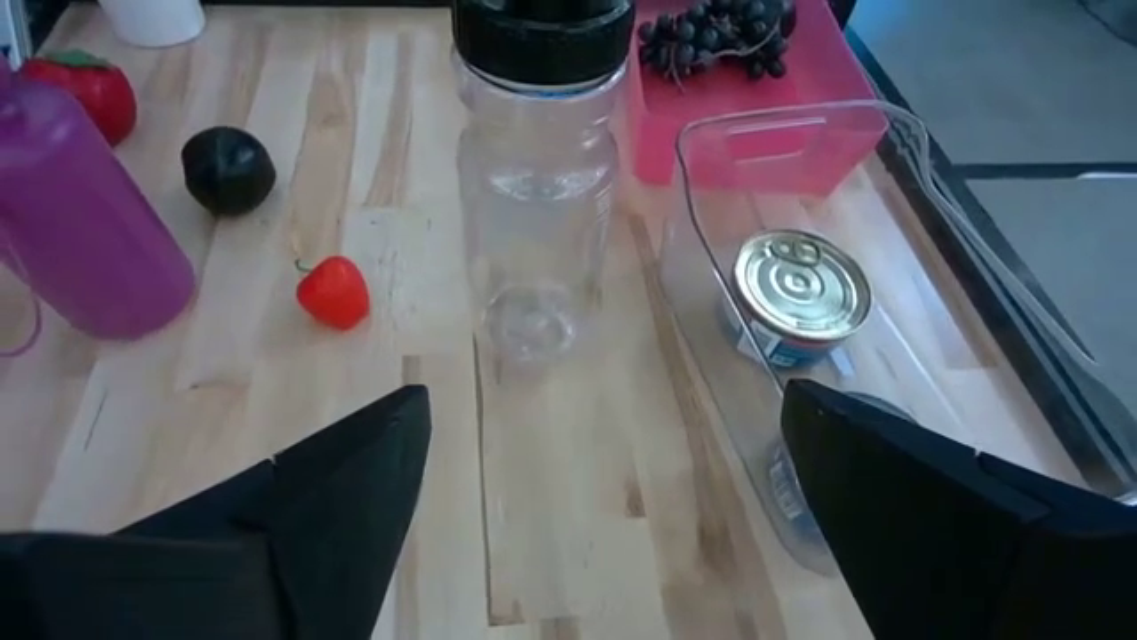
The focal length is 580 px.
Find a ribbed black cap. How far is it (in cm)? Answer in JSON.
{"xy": [546, 43], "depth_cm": 19.2}
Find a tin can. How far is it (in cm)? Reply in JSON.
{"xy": [800, 283], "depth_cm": 35.8}
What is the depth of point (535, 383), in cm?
35.3
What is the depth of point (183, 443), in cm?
31.4
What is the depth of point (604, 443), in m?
0.335
